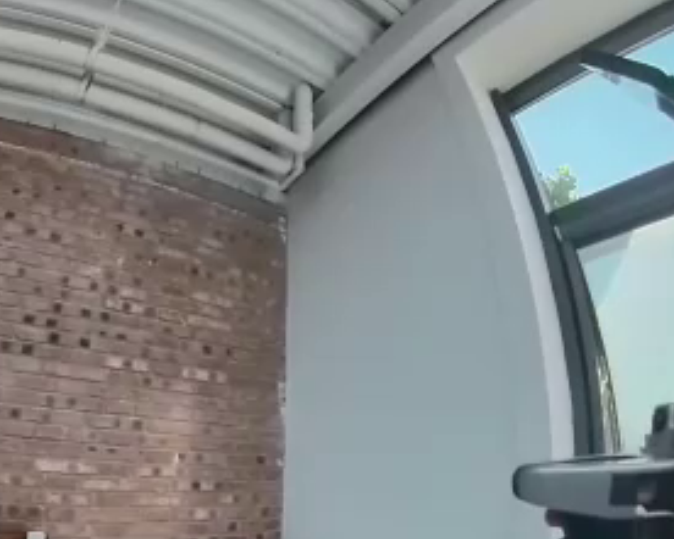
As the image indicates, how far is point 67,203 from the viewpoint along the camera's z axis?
1322mm

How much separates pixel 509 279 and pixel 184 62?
168.8 centimetres

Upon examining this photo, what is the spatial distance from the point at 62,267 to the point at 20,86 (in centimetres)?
78.7

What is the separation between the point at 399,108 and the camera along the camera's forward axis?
1752 mm

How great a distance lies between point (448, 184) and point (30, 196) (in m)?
1.625

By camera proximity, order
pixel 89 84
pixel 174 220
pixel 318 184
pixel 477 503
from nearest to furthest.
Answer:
pixel 477 503, pixel 89 84, pixel 174 220, pixel 318 184

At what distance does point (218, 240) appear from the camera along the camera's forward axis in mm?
1777

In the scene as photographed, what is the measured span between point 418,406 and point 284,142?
124.6cm

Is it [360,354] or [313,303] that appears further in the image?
[313,303]

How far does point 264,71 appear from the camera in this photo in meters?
1.872

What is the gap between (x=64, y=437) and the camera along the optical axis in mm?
953

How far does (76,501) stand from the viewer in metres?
0.882

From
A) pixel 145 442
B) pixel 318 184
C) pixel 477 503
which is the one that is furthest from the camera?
pixel 318 184

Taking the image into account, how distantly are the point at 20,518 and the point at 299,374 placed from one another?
4.285 feet

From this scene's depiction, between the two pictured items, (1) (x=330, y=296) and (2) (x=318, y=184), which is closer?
(1) (x=330, y=296)

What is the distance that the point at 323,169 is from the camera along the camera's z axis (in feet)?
6.690

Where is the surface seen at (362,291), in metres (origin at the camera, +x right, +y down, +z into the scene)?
(0.106, 0.088, 1.553)

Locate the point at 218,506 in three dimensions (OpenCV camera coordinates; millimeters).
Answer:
(-452, 957, 1234)

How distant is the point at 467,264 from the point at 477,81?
847 mm

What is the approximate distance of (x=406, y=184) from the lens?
1.577 meters

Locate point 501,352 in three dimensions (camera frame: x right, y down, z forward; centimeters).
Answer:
(48.2, 21.8, 105.7)

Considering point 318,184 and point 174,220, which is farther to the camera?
point 318,184

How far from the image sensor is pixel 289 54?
1.778m
